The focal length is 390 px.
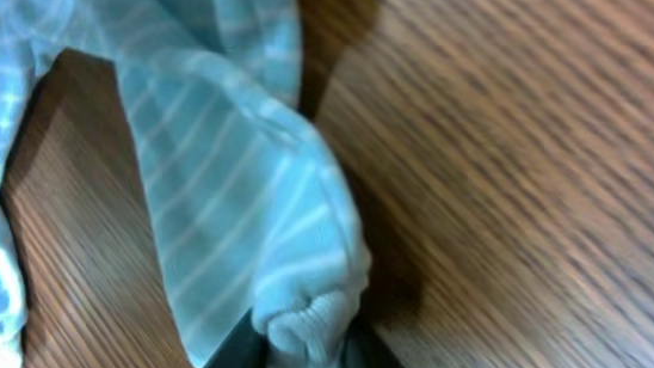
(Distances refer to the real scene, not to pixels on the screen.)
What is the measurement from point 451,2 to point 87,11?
3.70 inches

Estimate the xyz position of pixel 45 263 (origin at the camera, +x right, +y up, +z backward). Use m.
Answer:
(-0.115, -0.032, -0.152)

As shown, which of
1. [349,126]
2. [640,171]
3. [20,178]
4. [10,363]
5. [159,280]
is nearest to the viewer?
[640,171]

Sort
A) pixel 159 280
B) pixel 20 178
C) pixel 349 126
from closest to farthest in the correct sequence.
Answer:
1. pixel 349 126
2. pixel 159 280
3. pixel 20 178

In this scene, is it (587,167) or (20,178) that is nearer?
(587,167)

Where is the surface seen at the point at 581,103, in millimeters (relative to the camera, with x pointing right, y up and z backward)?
(49, 16, -76)

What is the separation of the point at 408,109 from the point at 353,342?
0.051m

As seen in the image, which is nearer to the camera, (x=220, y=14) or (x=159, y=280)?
(x=220, y=14)

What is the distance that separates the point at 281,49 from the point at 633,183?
0.250 ft

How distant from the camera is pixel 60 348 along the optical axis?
0.158 m

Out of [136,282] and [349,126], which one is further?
[136,282]

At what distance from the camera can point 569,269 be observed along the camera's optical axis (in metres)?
0.081

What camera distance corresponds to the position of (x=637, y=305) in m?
0.077

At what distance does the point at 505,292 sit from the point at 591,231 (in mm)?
21

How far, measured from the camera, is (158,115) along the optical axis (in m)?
0.105

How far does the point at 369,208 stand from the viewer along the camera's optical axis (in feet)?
0.312

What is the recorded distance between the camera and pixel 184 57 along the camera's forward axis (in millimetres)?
95

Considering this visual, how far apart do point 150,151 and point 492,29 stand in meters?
0.092

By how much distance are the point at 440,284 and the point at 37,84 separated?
15.3 centimetres

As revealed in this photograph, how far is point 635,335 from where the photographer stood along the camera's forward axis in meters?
0.078

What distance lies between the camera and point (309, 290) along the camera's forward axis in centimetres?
7.8

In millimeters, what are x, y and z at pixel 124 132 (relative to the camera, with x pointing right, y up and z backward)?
(-66, 17, -123)

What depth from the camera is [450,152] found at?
0.282ft
